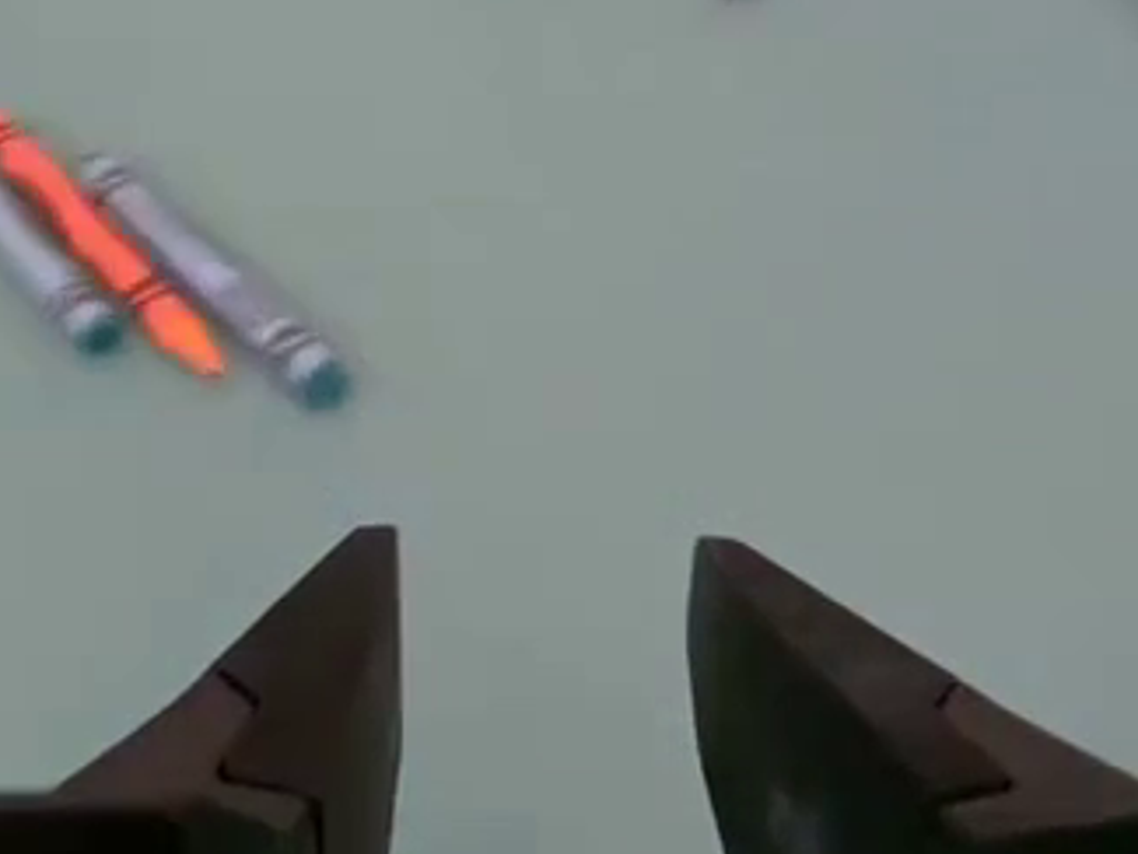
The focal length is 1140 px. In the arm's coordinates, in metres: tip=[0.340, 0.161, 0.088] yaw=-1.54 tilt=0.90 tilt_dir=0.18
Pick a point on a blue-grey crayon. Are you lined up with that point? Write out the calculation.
Blue-grey crayon: at (239, 299)
Where the gripper would land if it went straight down: (604, 769)
Offset right in the image ≈ -0.066 m
Offset up in the image ≈ 0.092 m
Image right, in the arm's axes = (cos(yaw), sin(yaw)) = (cos(-1.54), sin(-1.54)) = (0.031, -1.000)
Image up, in the arm's axes = (-sin(yaw), cos(yaw)) = (1.000, 0.031)
Move = offset right × image right + offset up × image up = -0.066 × (0.031, -1.000) + 0.092 × (1.000, 0.031) = (0.090, 0.069) m
Goal = tip + move = (0.340, 0.161) + (0.090, 0.069) = (0.430, 0.230) m
Length of the move = √(0.090² + 0.069²) = 0.113 m
Lined up (within 0.02 m)? 0.113 ≥ 0.02, so no
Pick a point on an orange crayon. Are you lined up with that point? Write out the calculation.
Orange crayon: at (15, 148)
Where the gripper would land if it went straight down: (604, 769)
Offset right in the image ≈ -0.119 m
Offset up in the image ≈ 0.133 m
Image right, in the arm's axes = (cos(yaw), sin(yaw)) = (cos(-1.54), sin(-1.54)) = (0.031, -1.000)
Image up, in the arm's axes = (-sin(yaw), cos(yaw)) = (1.000, 0.031)
Move = offset right × image right + offset up × image up = -0.119 × (0.031, -1.000) + 0.133 × (1.000, 0.031) = (0.129, 0.123) m
Goal = tip + move = (0.340, 0.161) + (0.129, 0.123) = (0.469, 0.284) m
Length of the move = √(0.129² + 0.123²) = 0.178 m
Lined up (within 0.02 m)? 0.178 ≥ 0.02, so no
